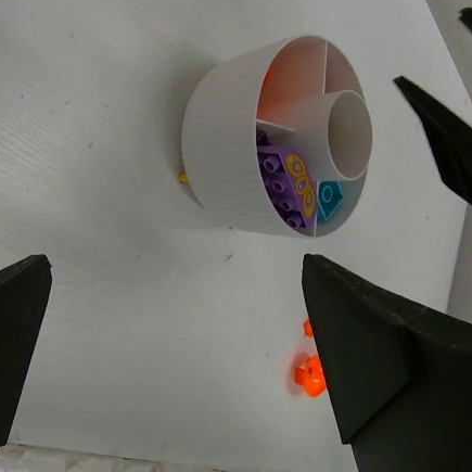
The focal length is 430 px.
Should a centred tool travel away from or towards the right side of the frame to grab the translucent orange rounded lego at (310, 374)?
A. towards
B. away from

A

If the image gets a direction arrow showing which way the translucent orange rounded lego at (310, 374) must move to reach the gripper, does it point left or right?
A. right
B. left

B

